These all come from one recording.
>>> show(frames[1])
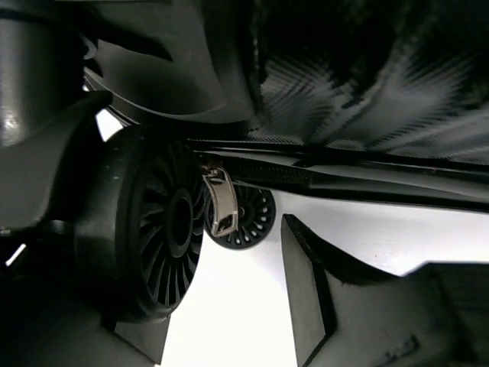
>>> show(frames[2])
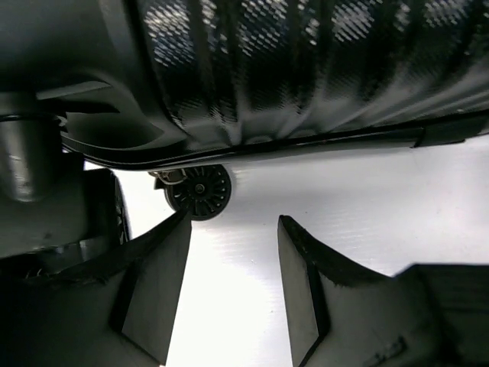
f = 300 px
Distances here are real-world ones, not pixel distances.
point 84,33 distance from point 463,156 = 0.317 m.
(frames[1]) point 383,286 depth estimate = 0.039 m.
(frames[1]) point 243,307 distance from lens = 0.238 m.
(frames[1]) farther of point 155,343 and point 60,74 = Point 155,343.
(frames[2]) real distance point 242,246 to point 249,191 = 0.054 m.
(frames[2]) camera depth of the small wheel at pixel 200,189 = 0.258 m.
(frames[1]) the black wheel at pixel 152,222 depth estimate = 0.078 m.
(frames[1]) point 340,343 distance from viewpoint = 0.060 m.
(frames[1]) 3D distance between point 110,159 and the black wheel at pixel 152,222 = 0.020 m.
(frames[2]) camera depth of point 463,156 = 0.274 m.
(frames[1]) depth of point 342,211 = 0.230 m.
